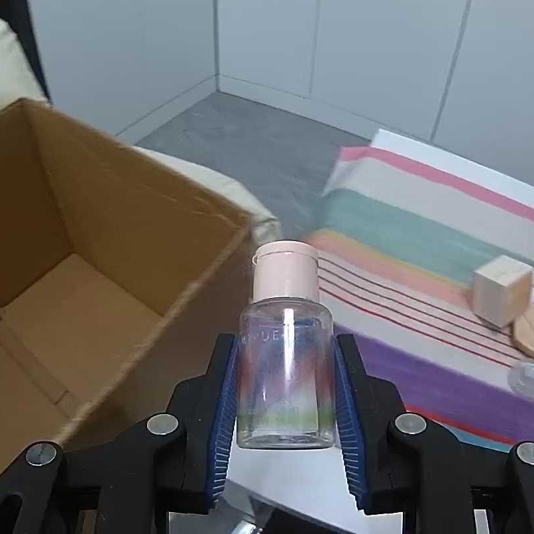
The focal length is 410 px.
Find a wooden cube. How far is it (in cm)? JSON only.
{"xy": [499, 282], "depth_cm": 35.1}
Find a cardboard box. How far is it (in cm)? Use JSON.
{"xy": [39, 285], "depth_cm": 42.2}
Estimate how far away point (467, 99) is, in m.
1.122
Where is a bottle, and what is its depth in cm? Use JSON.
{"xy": [285, 408], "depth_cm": 10.3}
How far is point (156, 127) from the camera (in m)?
1.423
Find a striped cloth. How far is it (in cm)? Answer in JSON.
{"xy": [403, 234], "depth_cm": 46.8}
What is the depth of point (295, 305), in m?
0.116
